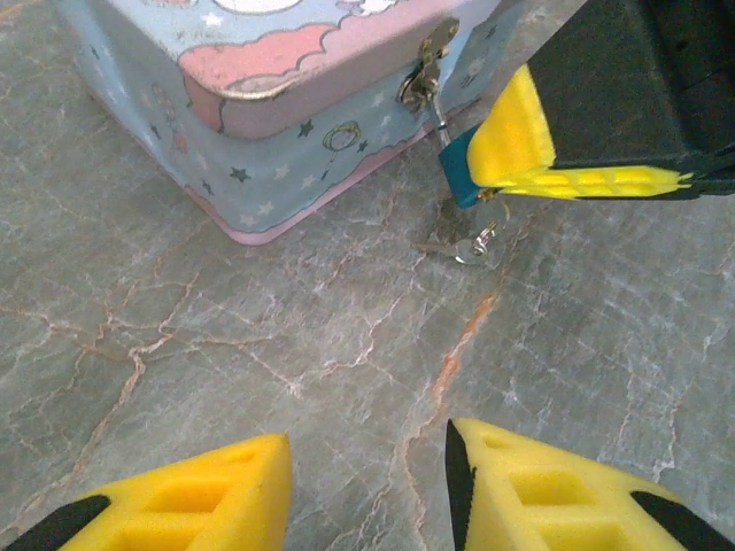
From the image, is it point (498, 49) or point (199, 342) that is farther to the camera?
point (498, 49)

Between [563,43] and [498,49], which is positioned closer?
[563,43]

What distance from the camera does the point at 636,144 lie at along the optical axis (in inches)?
4.63

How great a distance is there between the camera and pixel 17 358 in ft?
0.471

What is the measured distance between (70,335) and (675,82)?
0.194 meters

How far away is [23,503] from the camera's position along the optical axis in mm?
126

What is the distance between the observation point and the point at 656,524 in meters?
0.056

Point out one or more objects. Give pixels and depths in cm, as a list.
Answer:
- stone-patterned table (230, 344): 15.8 cm
- key (481, 240): 19.6 cm

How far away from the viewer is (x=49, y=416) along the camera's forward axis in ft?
0.451

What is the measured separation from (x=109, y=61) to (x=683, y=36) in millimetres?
170

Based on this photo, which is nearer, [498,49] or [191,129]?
[191,129]

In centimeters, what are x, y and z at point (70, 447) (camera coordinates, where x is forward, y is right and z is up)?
(13.4, -8.7, -5.1)

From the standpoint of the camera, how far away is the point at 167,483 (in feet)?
0.224

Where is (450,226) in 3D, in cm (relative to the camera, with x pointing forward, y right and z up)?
(20.0, 3.9, 2.2)

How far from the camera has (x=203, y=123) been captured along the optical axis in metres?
0.122

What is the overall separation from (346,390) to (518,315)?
0.078 meters

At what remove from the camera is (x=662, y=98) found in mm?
114

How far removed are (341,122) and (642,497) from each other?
0.130 meters
